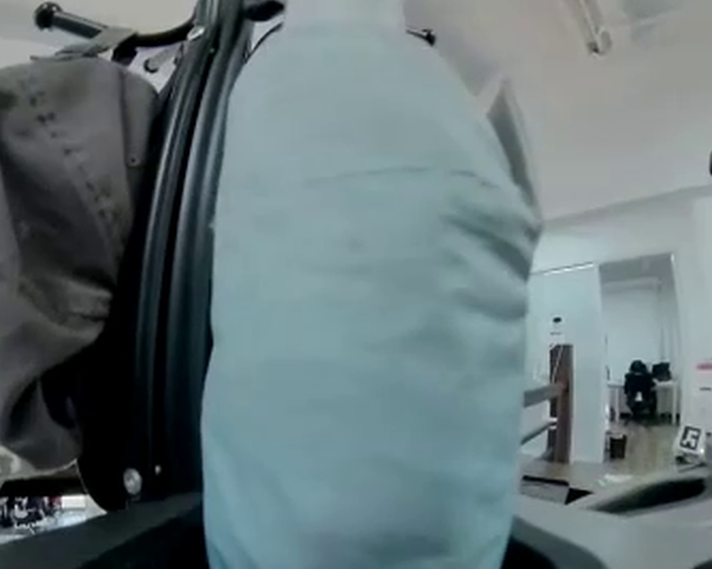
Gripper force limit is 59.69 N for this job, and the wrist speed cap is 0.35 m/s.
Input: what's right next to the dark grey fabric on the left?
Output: A black curved frame with long parallel tubes is right next to it.
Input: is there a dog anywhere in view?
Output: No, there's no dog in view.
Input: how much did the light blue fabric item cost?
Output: Can't tell from a photo.
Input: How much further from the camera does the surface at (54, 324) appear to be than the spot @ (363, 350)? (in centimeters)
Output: 2.2
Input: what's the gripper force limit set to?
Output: The gripper force limit is 59.69 N.
